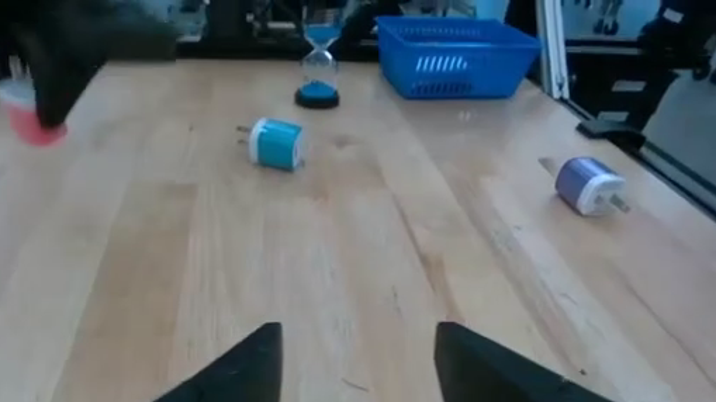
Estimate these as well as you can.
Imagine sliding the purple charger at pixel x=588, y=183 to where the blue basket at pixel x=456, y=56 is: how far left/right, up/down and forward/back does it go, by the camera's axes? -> left 4.8 cm, then up 14.8 cm, then forward 13.7 cm
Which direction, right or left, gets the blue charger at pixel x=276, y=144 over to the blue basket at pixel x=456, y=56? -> right
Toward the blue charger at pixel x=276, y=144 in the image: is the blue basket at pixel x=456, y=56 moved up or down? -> down
